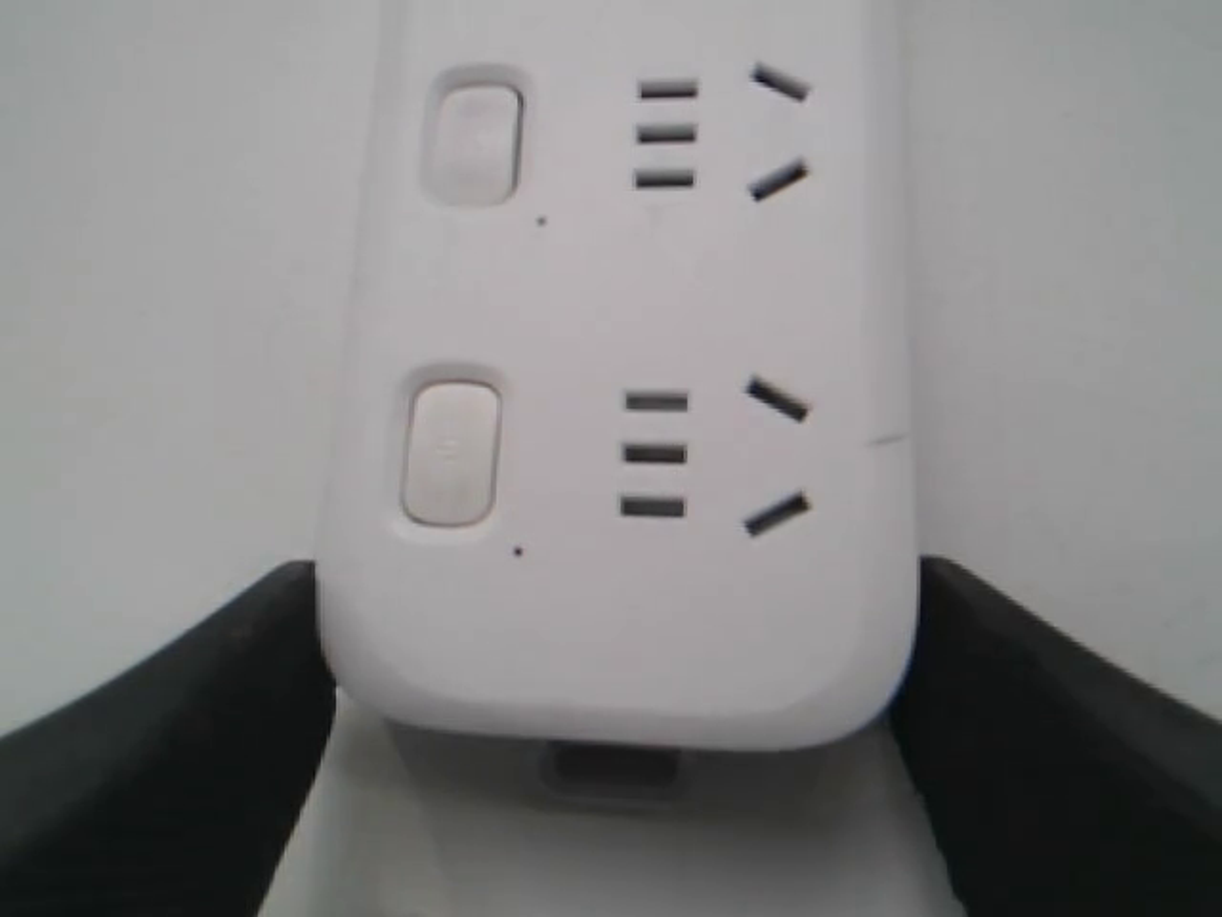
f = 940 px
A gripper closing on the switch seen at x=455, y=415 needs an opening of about 1.1 centimeters.
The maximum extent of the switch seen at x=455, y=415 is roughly 1.7 centimeters.
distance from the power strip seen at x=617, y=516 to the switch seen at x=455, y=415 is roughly 2.4 centimeters
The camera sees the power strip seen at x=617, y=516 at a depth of 10.6 centimeters.
